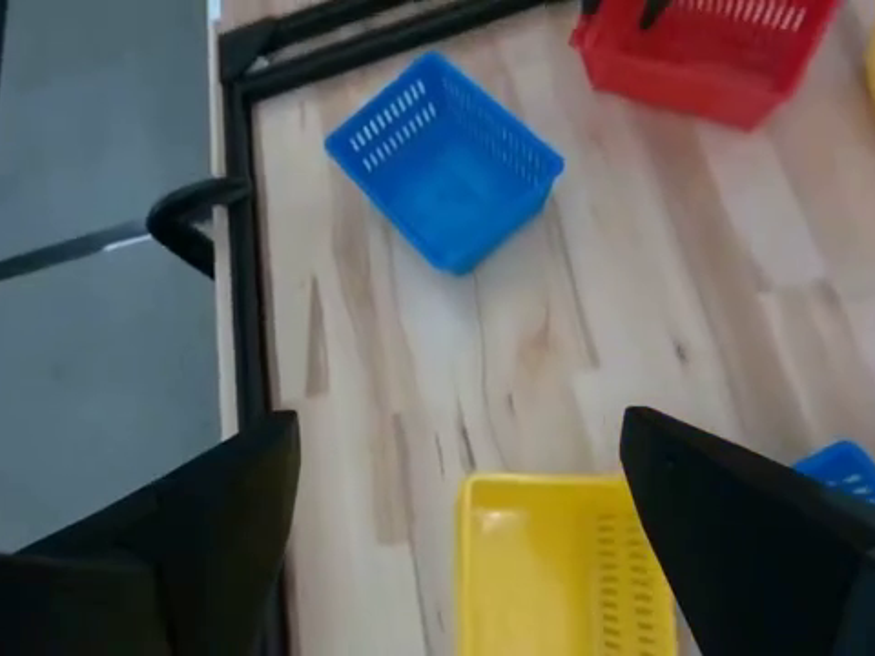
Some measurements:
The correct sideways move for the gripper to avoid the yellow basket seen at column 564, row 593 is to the left.
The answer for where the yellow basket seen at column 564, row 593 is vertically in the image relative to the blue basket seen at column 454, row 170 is down.
